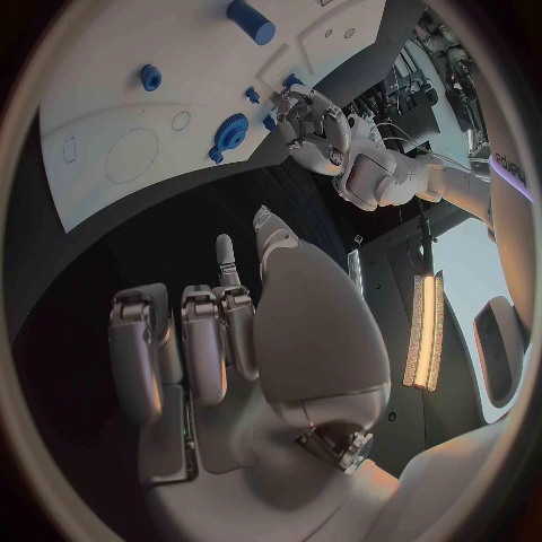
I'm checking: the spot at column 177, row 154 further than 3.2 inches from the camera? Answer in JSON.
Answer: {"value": true}
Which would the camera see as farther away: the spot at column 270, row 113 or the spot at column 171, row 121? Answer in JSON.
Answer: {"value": "spot at column 270, row 113"}
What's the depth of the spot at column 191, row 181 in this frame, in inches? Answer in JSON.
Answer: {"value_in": 10.5}
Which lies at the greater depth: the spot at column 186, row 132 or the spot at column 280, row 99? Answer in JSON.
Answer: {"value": "spot at column 280, row 99"}
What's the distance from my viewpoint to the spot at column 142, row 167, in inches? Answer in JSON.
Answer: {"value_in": 5.2}
